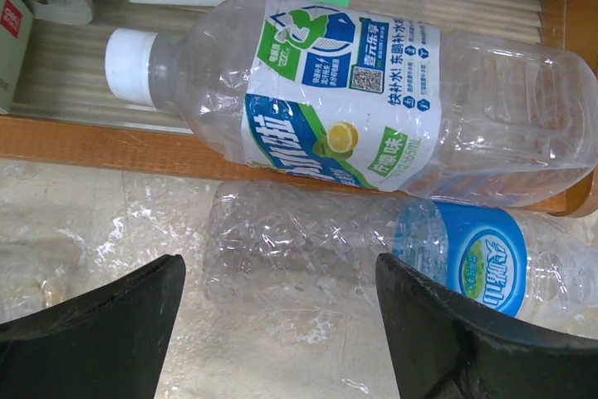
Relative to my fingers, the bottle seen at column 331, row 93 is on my right.
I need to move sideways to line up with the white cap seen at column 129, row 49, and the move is 0.06 meters left.
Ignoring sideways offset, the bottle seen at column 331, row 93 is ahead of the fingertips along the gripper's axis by 0.03 meters.
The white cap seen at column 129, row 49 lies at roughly 0.14 meters from the camera.
